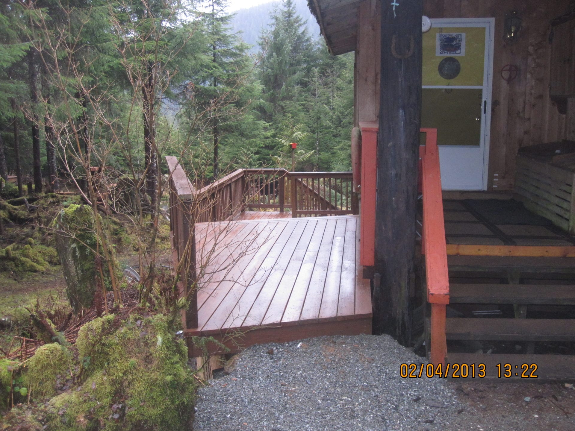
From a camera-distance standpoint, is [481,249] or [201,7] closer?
[481,249]

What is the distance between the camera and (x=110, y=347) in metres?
2.18

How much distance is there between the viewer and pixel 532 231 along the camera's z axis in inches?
158

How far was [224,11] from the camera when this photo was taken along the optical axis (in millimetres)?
16719

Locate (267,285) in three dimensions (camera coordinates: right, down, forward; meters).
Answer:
(-0.17, 0.59, 3.94)

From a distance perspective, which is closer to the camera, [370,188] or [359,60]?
[370,188]

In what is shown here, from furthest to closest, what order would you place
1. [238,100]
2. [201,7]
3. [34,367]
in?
1. [238,100]
2. [201,7]
3. [34,367]

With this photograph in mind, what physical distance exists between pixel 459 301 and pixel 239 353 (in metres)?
1.62

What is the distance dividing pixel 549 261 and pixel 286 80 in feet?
81.8

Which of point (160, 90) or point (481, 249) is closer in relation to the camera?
point (160, 90)

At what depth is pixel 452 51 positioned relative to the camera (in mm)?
5488

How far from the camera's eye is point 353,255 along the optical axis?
480 centimetres

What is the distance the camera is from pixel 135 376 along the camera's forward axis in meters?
2.13

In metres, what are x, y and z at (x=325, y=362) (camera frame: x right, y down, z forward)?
(0.25, 0.94, 3.00)

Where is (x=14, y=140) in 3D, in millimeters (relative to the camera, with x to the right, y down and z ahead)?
(-6856, -1875, 11711)

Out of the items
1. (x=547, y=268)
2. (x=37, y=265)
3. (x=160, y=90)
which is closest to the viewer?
(x=160, y=90)

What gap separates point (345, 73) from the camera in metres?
23.3

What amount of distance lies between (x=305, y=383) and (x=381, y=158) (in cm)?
161

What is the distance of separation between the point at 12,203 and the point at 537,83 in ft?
30.7

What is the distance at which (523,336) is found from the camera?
3156mm

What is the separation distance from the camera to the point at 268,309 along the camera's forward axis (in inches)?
135

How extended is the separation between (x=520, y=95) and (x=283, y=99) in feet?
73.9

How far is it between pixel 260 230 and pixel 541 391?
12.3 ft
